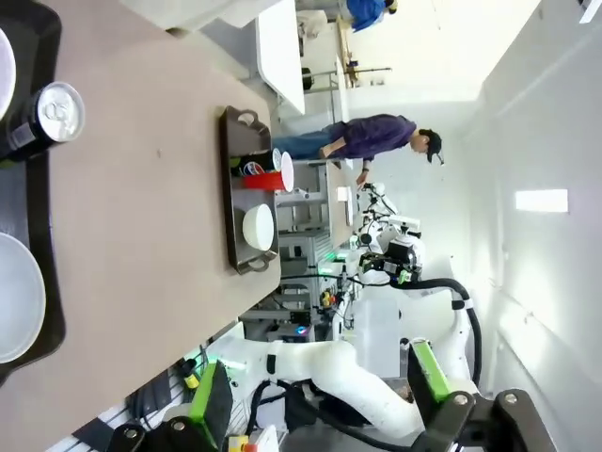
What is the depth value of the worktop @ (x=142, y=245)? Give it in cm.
The depth is 47.4 cm.
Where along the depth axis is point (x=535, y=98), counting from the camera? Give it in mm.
Looks like 2657 mm.
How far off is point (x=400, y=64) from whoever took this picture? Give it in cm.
Somewhere near 377.2 cm.
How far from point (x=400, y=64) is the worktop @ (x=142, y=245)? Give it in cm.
Roughly 417.3 cm.
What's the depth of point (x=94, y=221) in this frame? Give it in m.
Depth: 0.381 m.
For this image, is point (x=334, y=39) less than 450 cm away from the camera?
yes
